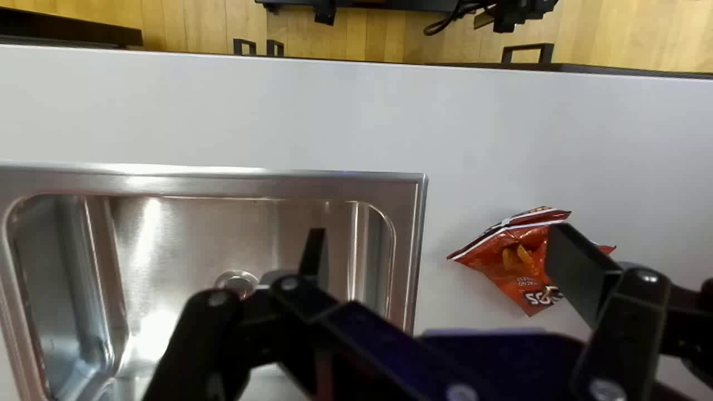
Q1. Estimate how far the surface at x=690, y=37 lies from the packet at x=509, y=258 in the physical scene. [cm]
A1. 139.9 centimetres.

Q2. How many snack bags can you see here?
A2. Just one

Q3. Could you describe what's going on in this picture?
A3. The camera looks down on a pale counter with a metal sink set into it on the left and a crumpled red snack bag on the right. Black gripper parts reach in from the bottom and right, close to the bag. A strip of wooden floor shows along the top.

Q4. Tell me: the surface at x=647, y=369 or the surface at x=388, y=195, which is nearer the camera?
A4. The surface at x=647, y=369.

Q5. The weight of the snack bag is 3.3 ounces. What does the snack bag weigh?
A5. 3.3 ounces

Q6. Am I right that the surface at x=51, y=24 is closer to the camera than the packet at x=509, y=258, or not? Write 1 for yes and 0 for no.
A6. 0

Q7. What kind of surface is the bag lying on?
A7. A plain, light grey or white countertop

